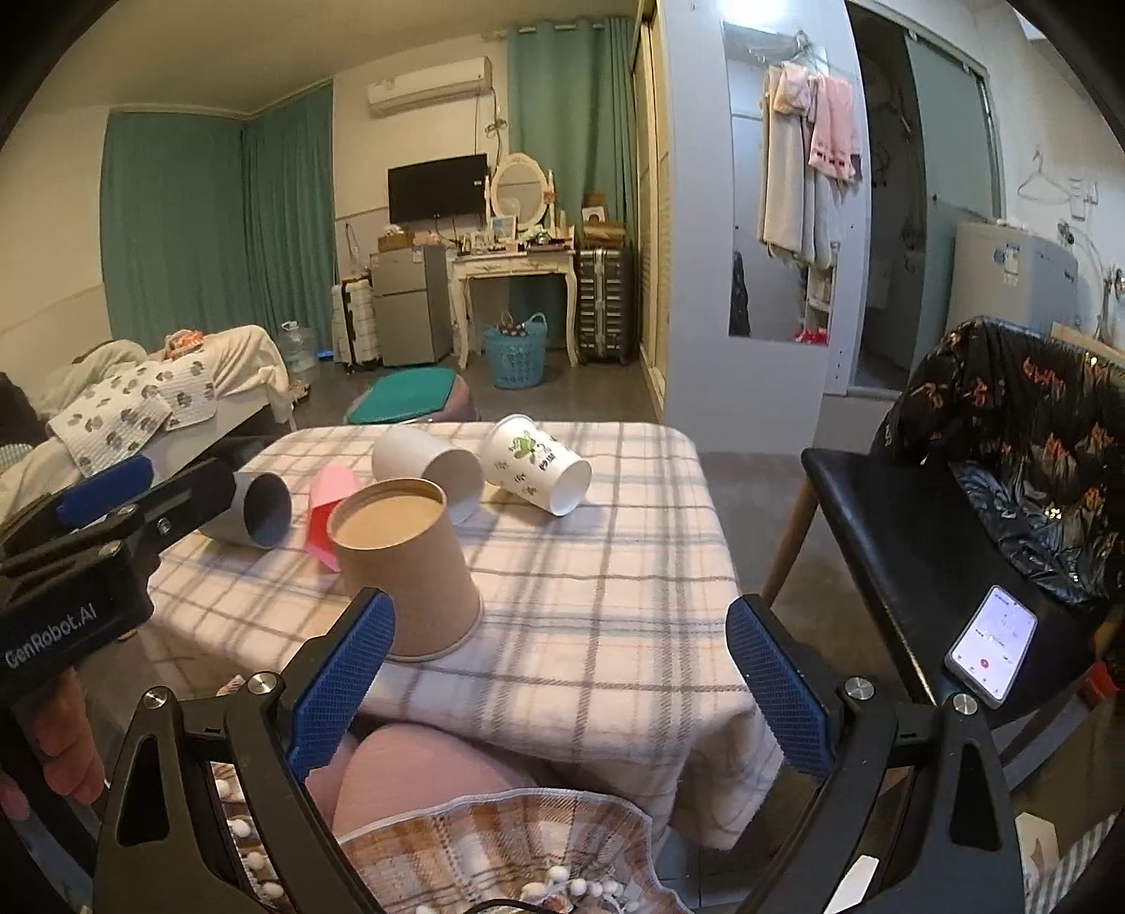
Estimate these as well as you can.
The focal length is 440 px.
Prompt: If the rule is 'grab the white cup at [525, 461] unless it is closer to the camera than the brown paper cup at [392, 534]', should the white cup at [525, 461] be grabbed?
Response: yes

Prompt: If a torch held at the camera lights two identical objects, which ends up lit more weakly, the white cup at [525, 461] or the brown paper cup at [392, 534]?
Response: the white cup

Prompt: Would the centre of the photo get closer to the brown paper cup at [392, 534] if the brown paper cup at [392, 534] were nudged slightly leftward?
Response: no

